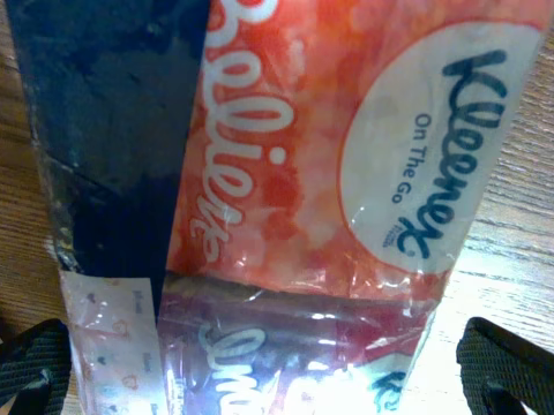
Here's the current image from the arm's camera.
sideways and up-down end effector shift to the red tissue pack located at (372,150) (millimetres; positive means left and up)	-14, +56
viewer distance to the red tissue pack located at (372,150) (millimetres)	53
